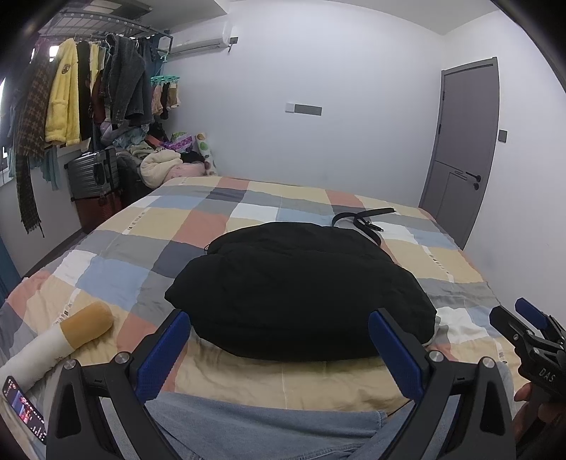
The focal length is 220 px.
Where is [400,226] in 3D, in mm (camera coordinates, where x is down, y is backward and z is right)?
(-102, -940, 587)

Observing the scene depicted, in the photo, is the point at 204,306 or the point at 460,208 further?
the point at 460,208

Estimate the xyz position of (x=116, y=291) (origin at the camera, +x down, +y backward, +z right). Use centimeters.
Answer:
(11.6, -45.5, -43.7)

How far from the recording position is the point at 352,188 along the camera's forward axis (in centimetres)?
211.8

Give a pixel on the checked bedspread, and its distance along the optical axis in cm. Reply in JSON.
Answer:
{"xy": [148, 226], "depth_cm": 75.0}

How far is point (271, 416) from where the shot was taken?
245mm

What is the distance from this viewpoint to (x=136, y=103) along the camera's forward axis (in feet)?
3.69

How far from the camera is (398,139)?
1752 millimetres

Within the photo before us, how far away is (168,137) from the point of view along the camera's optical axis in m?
2.01

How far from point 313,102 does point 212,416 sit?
2237mm

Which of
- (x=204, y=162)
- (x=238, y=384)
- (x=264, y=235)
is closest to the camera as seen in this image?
(x=238, y=384)

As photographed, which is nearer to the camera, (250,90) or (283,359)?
(283,359)

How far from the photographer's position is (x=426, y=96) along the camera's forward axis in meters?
1.43

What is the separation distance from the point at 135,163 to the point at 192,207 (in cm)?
139.0

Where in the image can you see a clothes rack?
[108,20]

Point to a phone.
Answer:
[23, 410]

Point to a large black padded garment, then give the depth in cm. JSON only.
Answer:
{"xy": [300, 286], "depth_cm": 34.8}

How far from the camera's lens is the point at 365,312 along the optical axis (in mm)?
339

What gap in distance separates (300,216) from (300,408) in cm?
76.4

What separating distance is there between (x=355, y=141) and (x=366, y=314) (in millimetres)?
1997

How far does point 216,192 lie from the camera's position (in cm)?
109.1

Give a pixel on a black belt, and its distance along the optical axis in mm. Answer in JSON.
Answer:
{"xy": [363, 223], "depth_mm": 909}
